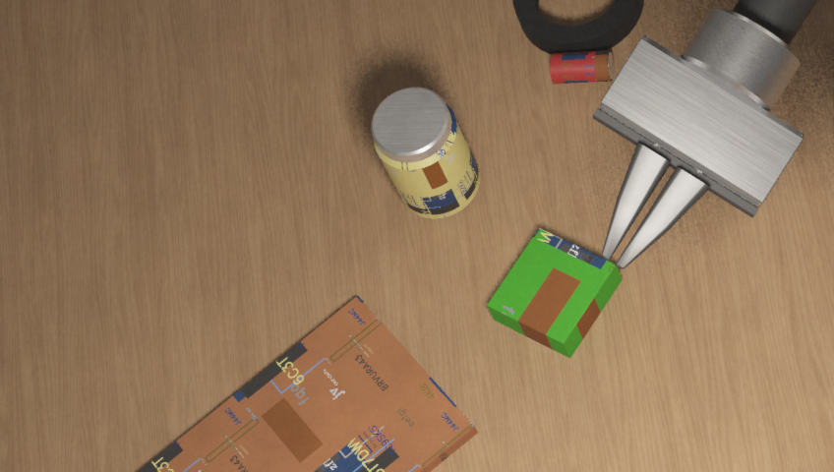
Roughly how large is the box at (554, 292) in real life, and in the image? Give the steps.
Physical size ≈ 8.4 cm
Endpoints: (525, 336), (583, 249)
Size in pixels = √((583 - 525)² + (336 - 249)²) = 105 px
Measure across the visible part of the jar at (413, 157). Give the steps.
Physical size ≈ 6.9 cm
Endpoints: (386, 171), (462, 134)
Size in pixels = √((462 - 386)² + (171 - 134)²) = 85 px
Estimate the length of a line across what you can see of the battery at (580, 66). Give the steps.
Physical size ≈ 5.3 cm
Endpoints: (550, 68), (612, 65)
Size in pixels = √((612 - 550)² + (68 - 65)²) = 62 px
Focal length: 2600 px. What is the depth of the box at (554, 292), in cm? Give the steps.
Depth = focal length · physical size / size in pixels = 2600 · 8.4 / 105 = 208.0 cm
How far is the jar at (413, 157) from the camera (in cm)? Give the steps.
Depth = focal length · physical size / size in pixels = 2600 · 6.9 / 85 = 211.1 cm
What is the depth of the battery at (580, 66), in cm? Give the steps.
Depth = focal length · physical size / size in pixels = 2600 · 5.3 / 62 = 222.3 cm
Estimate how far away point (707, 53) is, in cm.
176.5
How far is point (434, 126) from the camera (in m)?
2.09
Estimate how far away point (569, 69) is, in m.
2.19
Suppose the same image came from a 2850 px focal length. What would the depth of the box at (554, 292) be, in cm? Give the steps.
Depth = focal length · physical size / size in pixels = 2850 · 8.4 / 105 = 228.0 cm
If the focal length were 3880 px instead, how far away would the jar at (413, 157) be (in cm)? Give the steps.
Depth = focal length · physical size / size in pixels = 3880 · 6.9 / 85 = 315.0 cm
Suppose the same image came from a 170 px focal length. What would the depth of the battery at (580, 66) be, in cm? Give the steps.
Depth = focal length · physical size / size in pixels = 170 · 5.3 / 62 = 14.5 cm
